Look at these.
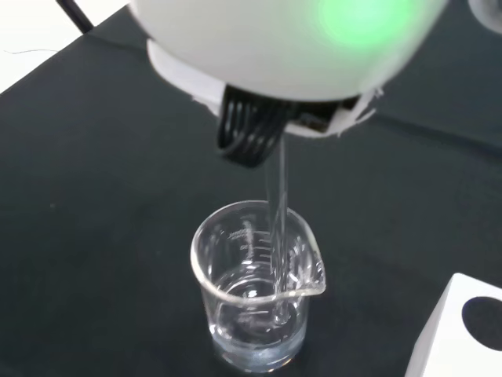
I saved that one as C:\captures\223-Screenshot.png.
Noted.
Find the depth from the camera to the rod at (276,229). Around 0.282 meters.
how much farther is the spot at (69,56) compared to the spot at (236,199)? Around 0.155 meters, I think.
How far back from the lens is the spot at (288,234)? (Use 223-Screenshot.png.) Somewhere near 0.282 meters.
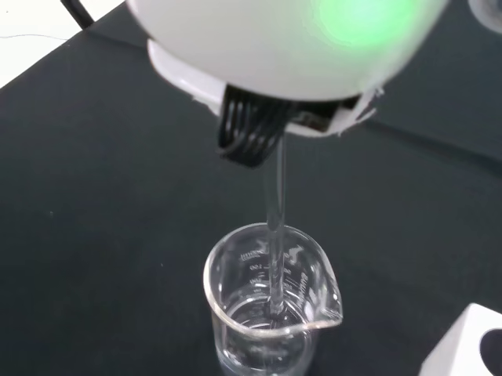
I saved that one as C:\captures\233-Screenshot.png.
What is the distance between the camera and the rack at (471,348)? Estimated at 0.235 meters.
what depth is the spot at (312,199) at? The camera is 0.400 meters from the spot at (312,199).
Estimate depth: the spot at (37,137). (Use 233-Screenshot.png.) I'd say 0.451 meters.
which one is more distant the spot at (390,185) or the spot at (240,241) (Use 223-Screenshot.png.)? The more distant is the spot at (390,185).
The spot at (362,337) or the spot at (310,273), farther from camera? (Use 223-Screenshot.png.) The spot at (362,337) is deeper.
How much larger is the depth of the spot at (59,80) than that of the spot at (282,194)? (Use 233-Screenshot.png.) Depth difference is 0.110 meters.
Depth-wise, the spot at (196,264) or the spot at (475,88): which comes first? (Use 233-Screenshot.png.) It's the spot at (196,264).
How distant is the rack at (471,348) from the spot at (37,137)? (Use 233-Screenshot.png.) Approximately 0.396 meters.
